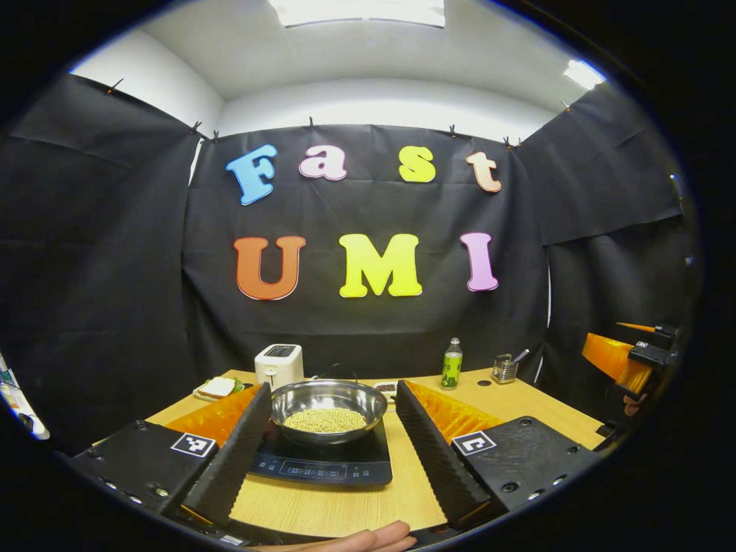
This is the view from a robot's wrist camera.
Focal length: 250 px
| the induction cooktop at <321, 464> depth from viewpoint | 290 mm. |
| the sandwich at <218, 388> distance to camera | 550 mm. |
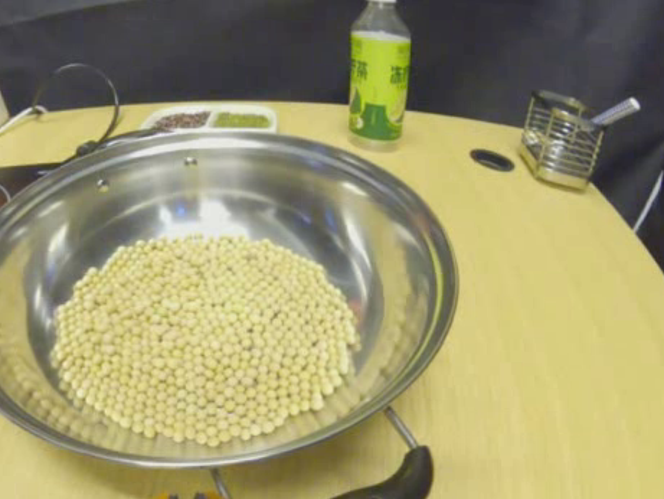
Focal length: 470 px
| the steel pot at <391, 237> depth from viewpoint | 288 mm. |
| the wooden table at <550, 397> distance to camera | 262 mm. |
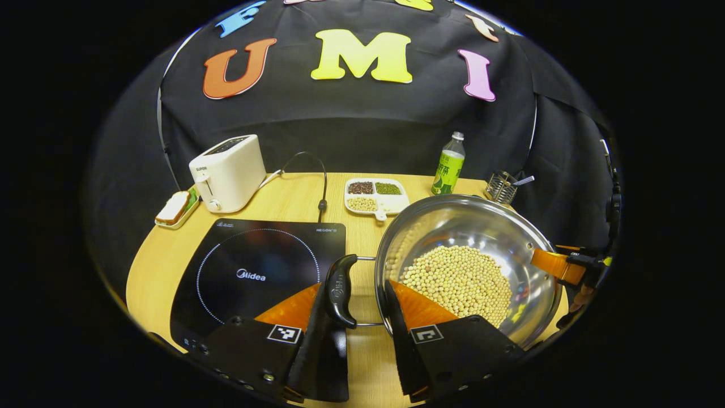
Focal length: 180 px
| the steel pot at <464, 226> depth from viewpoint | 219 mm. |
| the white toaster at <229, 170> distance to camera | 305 mm. |
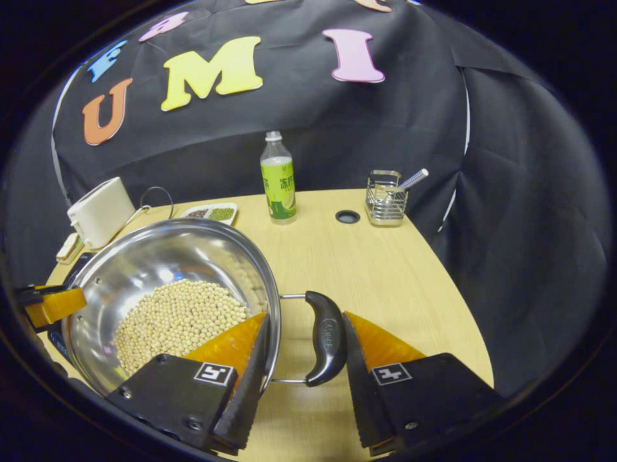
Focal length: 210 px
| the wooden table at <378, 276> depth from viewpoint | 308 mm. |
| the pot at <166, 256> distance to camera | 217 mm. |
